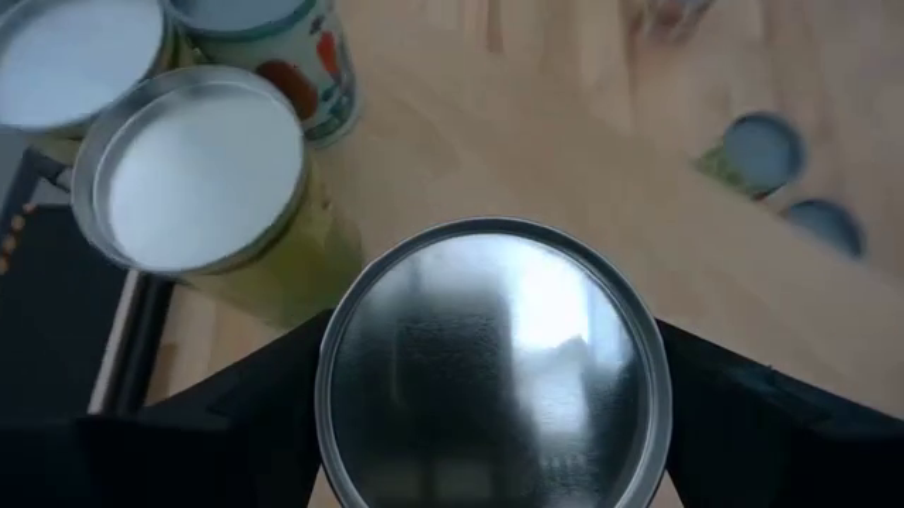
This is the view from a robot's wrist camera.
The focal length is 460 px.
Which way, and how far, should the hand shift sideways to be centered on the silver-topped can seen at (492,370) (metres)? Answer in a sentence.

Measured left/right from the fingertips, the silver-topped can seen at (492,370) sits 0.003 m to the left.

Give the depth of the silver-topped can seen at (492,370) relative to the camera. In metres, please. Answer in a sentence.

The silver-topped can seen at (492,370) has a depth from the camera of 0.083 m.

